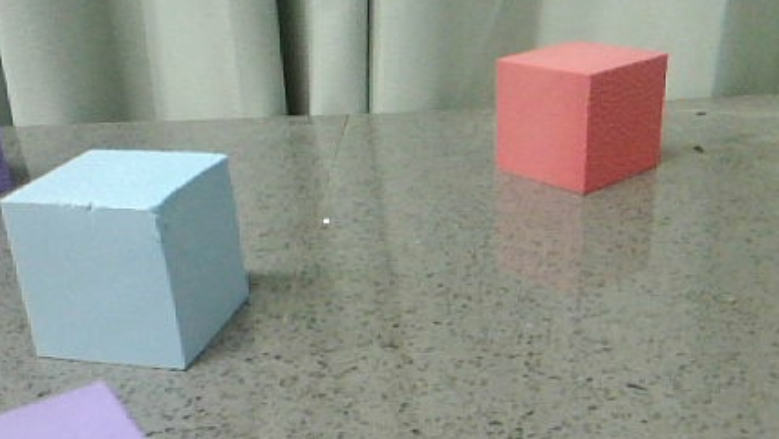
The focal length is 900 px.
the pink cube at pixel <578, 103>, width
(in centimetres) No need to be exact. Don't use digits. eight centimetres
